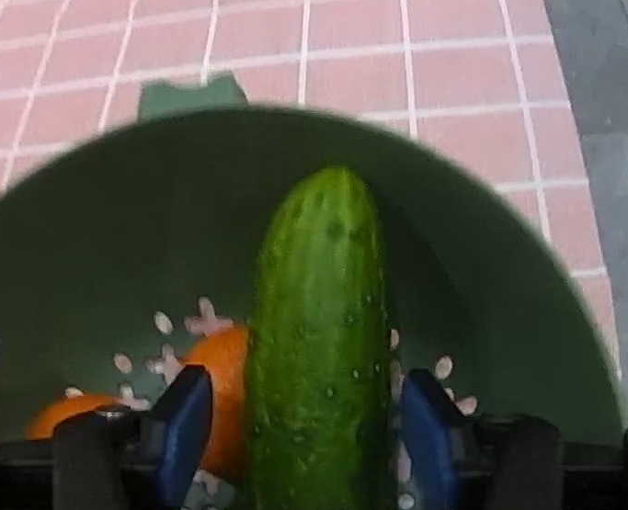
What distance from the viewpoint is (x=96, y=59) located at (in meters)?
0.329

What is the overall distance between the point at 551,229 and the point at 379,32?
0.124 m

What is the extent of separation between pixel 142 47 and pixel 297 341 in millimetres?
218

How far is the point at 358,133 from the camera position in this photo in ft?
0.580

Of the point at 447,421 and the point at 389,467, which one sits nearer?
the point at 447,421

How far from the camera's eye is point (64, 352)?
22.0cm

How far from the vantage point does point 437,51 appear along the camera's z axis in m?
0.292

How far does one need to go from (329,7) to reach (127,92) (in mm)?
105

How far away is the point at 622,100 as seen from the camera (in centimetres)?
75.5

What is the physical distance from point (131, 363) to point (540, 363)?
0.141 metres

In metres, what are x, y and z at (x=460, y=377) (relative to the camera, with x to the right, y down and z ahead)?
(0.045, 0.038, 0.209)

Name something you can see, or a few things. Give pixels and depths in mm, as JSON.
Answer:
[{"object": "cucumber", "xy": [319, 357], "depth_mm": 164}, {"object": "bowl", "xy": [43, 237], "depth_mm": 197}]

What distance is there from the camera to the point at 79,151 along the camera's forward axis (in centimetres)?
18.8

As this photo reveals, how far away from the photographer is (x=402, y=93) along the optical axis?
0.932ft

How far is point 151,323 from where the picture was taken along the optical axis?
237 mm

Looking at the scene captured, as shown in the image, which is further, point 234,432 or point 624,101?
point 624,101

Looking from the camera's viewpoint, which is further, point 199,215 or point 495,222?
point 199,215

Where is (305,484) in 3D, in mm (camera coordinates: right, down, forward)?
(-2, 55, 159)
